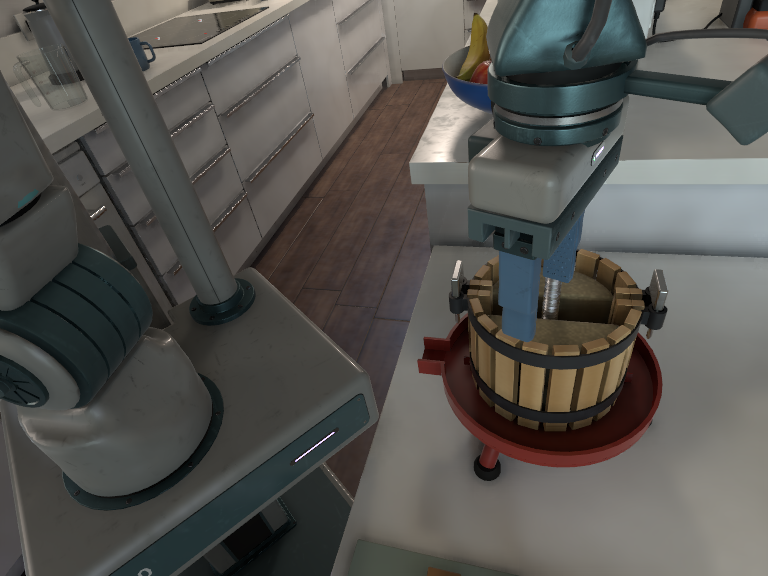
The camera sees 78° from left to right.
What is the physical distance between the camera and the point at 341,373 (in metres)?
0.528

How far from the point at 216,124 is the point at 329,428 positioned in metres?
1.653

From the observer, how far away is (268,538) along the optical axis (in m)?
0.993

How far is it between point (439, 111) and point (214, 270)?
1.871ft

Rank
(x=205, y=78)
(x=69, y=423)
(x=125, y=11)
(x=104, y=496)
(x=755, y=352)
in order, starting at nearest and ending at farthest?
1. (x=69, y=423)
2. (x=104, y=496)
3. (x=755, y=352)
4. (x=205, y=78)
5. (x=125, y=11)

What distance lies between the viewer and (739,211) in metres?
0.706

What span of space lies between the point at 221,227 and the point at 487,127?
5.880 ft

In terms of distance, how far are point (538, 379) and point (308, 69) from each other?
98.75 inches

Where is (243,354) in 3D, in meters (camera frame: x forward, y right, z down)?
(0.573, -0.168, 0.080)

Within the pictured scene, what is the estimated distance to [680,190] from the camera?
709mm

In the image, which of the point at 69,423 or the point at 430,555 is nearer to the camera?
the point at 69,423

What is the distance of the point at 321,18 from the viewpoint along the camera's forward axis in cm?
265.6

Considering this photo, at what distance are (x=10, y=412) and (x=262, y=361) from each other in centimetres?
29.7

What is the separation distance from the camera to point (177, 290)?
5.576ft

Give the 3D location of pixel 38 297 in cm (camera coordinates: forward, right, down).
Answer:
(35.1, -25.4, 0.7)

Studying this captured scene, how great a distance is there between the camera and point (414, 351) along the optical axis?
2.245 feet

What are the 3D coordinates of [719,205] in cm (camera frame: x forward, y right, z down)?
(70.8, 49.7, -12.2)

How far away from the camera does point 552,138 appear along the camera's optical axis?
0.229 metres

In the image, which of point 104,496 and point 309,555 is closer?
point 104,496

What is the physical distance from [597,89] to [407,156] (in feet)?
9.114

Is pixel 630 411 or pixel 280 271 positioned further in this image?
pixel 280 271

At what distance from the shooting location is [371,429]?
4.822 feet

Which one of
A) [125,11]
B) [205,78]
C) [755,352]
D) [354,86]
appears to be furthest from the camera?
[354,86]
